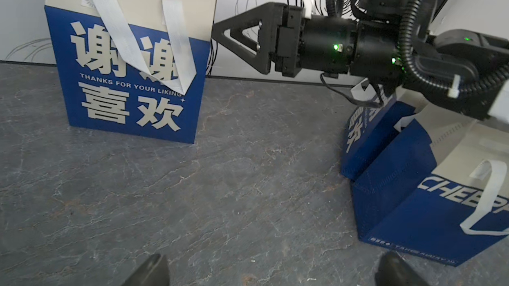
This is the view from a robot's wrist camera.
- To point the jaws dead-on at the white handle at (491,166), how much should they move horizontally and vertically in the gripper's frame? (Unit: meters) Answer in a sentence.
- The in-plane displacement from the gripper axis to the white handle at (491,166) amounts to 0.285 m right and 0.135 m down.
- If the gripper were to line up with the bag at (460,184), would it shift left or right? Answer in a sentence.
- To grasp the bag at (460,184), the jaws have to slide right.
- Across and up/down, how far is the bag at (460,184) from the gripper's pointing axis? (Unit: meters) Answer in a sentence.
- The in-plane displacement from the gripper axis to the bag at (460,184) amounts to 0.259 m right and 0.166 m down.
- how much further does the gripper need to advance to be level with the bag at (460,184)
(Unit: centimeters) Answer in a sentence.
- In the pointing direction, the distance still to close between the jaws and the bag at (460,184) is 22.8 cm.
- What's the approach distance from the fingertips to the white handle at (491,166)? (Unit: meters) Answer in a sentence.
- Ignoring sideways offset, the white handle at (491,166) is ahead of the fingertips along the tool axis by 0.223 m.
